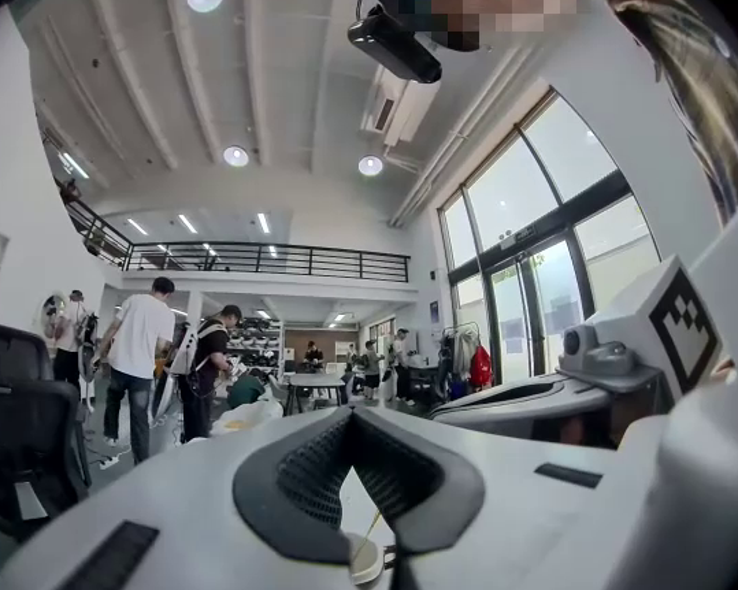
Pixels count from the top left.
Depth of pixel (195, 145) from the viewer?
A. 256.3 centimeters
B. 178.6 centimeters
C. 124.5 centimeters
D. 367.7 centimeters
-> D
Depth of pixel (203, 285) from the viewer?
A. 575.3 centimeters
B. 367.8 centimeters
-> B
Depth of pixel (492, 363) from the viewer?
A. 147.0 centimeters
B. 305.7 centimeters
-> B
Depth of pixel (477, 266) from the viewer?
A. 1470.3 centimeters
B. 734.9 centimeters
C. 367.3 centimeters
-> C
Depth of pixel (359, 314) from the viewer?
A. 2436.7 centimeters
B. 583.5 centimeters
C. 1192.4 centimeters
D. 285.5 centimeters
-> B
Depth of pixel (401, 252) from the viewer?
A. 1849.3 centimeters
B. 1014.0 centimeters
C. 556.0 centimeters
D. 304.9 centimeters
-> C
